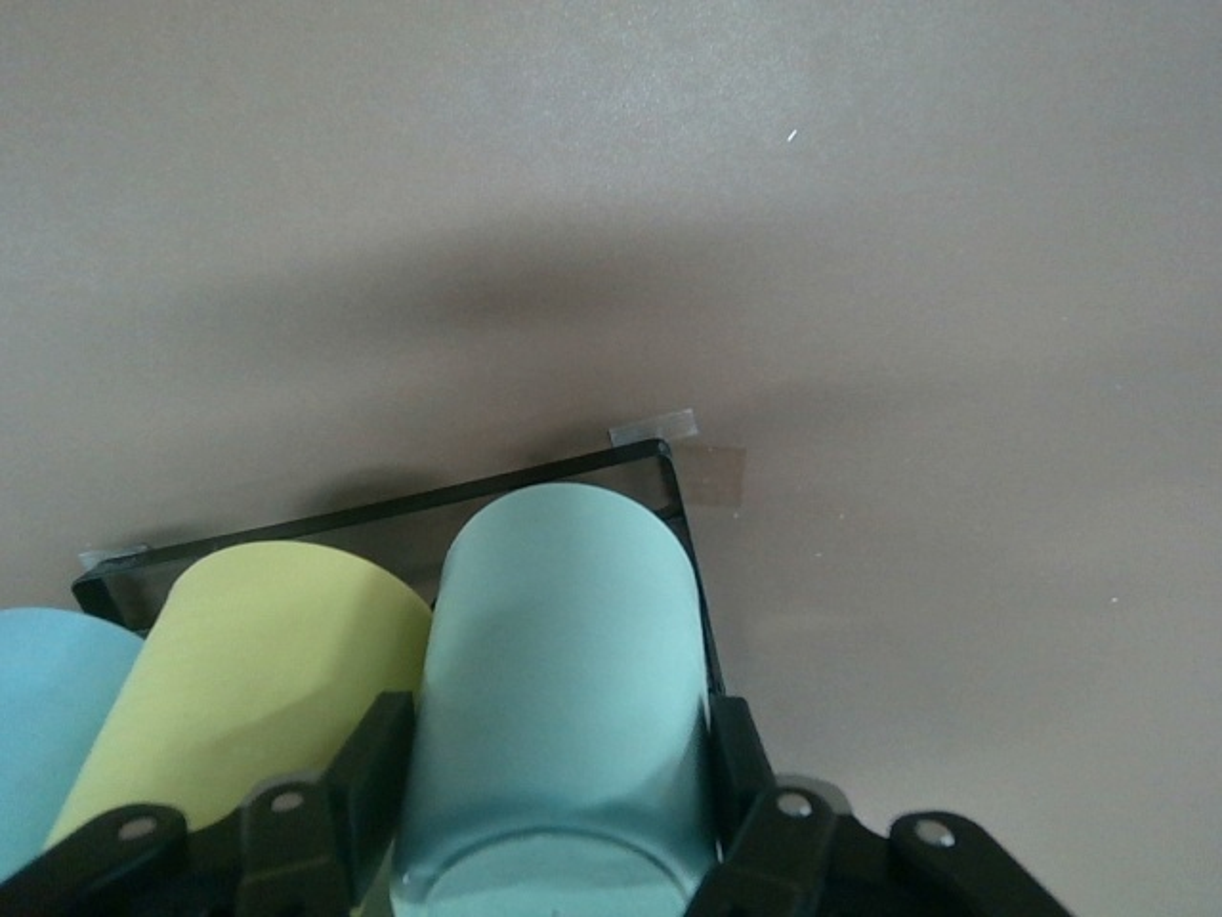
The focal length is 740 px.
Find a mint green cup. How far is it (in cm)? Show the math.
Position in the image: (556, 633)
Edges: (421, 700), (707, 700)
Apparent size = 707 - 421 = 286 px
Actual size ≈ 5.6 cm
Depth = focal length · actual size / apparent size = 740 · 5.6 / 286 = 14.5 cm
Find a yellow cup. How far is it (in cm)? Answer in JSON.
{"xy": [251, 660], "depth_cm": 15.1}
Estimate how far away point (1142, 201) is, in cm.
23.6
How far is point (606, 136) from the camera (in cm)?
22.7
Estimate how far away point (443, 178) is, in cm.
23.0
